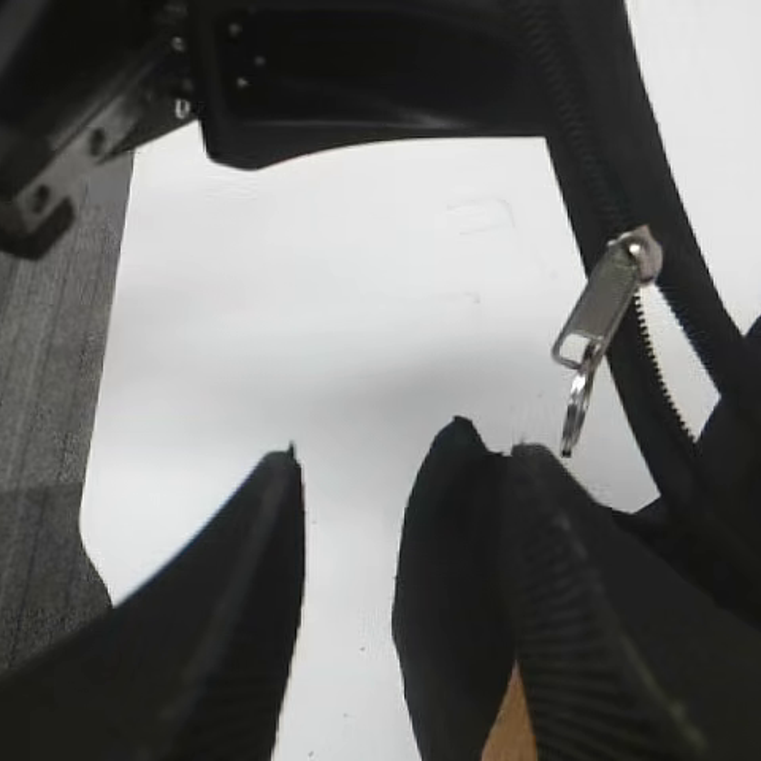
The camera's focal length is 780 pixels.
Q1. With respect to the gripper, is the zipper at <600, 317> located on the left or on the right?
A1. Right.

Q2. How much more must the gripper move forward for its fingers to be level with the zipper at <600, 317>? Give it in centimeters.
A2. 3.3cm.

